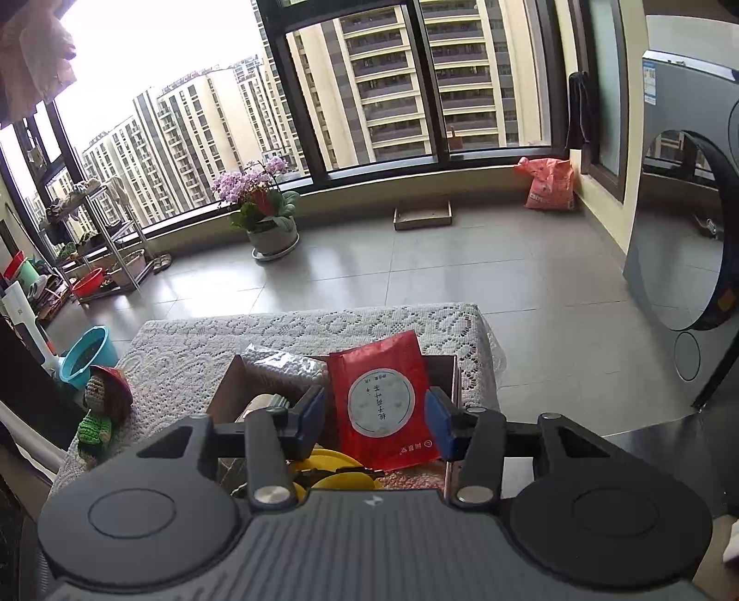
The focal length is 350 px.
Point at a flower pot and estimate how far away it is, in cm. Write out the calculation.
Position in the image: (273, 241)
Opposite edges: (253, 245), (297, 231)
Span in pixels = √((297 - 253)² + (245 - 231)²) = 46 px
Physical span ≈ 24.0 cm
Distance = focal length · physical span / span in pixels = 350 · 24.0 / 46 = 182.6 cm
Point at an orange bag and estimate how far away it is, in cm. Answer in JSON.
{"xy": [550, 193], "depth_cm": 145.7}
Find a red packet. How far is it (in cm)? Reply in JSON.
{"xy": [381, 380], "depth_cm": 23.5}
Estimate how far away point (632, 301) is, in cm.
96.6
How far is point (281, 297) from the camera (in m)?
1.468
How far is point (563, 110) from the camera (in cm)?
132.5
